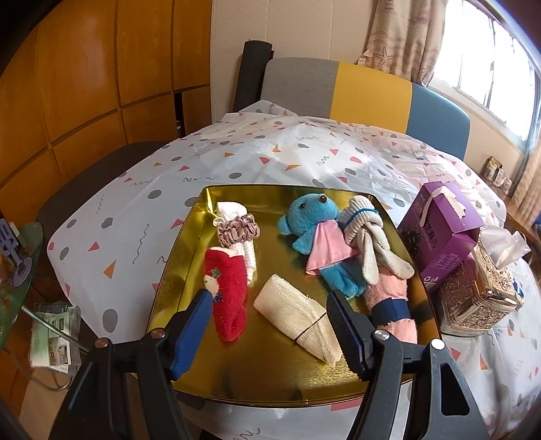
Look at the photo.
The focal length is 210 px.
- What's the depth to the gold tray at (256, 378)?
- 16.4 centimetres.
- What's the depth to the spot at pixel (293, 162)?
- 45.6 centimetres.
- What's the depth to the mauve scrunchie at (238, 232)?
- 25.0 centimetres.
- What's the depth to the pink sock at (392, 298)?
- 18.9 centimetres.
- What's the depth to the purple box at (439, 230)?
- 18.0 centimetres.
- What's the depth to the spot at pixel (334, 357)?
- 16.9 centimetres.
